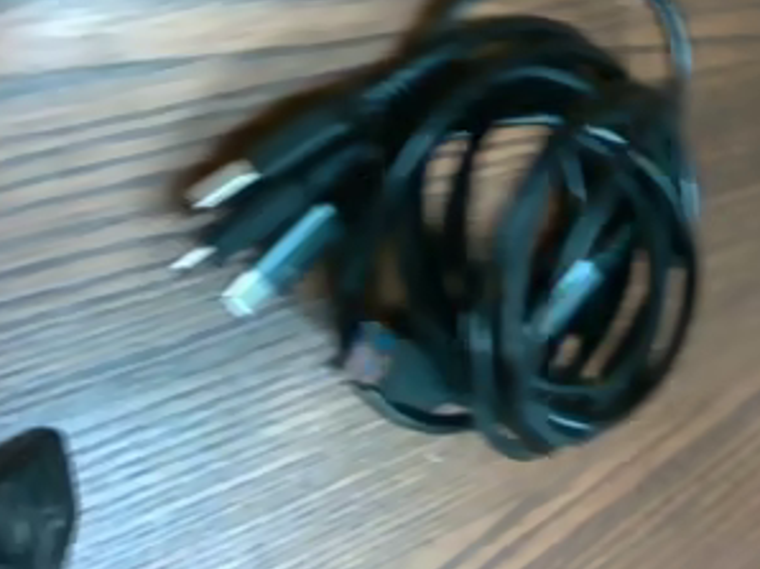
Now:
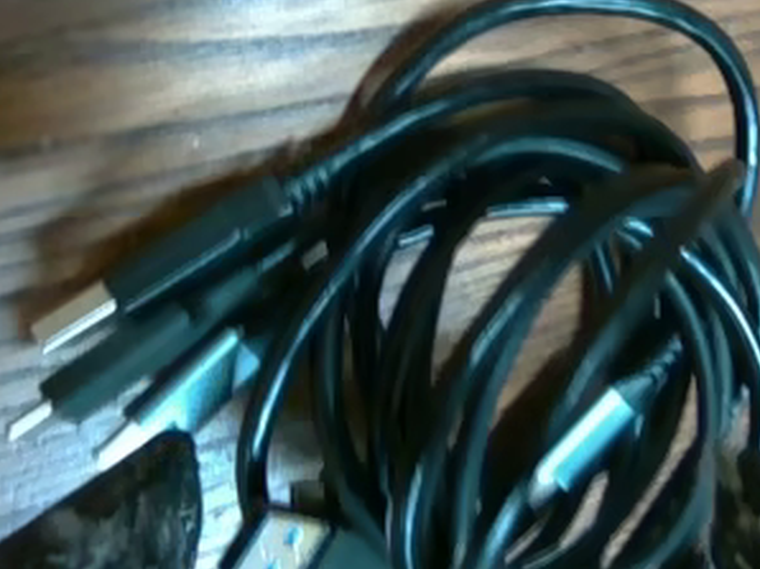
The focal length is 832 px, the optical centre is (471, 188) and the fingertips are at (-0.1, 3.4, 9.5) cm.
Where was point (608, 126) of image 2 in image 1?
[582, 59]
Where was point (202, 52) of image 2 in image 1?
out of view
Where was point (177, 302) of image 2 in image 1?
[292, 176]
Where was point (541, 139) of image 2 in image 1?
[537, 67]
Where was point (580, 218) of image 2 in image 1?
[565, 127]
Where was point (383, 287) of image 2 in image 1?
[432, 176]
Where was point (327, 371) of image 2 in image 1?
[397, 229]
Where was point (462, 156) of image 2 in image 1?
[491, 76]
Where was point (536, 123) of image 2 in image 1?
[534, 56]
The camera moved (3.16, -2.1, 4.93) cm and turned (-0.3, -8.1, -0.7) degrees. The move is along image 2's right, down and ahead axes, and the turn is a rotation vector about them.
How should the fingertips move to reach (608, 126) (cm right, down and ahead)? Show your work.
Match in image 1: (582, 59)
Lens distortion: small
With the camera's turn undone = (582, 59) rotated by (0.3, 8.1, 0.7) degrees = (707, 53)
Disparity in x = 707 - 608 = 99 px
Pixels from centre = 707 - 471 = 236 px
Depth = (focal length * move right - pixels from centre * move ahead) / disparity = (832 * 3.16 - 236 * 4.93) / 99 = (2629.12 - 1163.48) / 99 = 1465.64 / 99 = 14.8 cm
Right of the camera = (x - centre x) * depth / focal length = (608 - 471) * 14.8 / 832 = 2.4 cm
Down from the camera = (y - centre y) * depth / focal length = (126 - 188) * 14.8 / 832 = -1.1 cm
Offset = (right, down, depth) - fingertips = (2.4, -1.1, 14.8) - (-0.1, 3.4, 9.5) = (2.5, -4.5, 5.3) cm
Between the fingers? no
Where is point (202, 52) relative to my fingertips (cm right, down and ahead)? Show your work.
Match in image 1: out of view, so can't triangulate
Depth ~ 13.1 cm
Right of the camera = (x - centre x) * depth / focal length = (202 - 471) * 13.1 / 832 = -4.2 cm
Down from the camera = (y - centre y) * depth / focal length = (52 - 188) * 13.1 / 832 = -2.1 cm
Offset = (right, down, depth) - fingertips = (-4.2, -2.1, 13.1) - (-0.1, 3.4, 9.5) = (-4.1, -5.5, 3.6) cm
Between the fingers? no
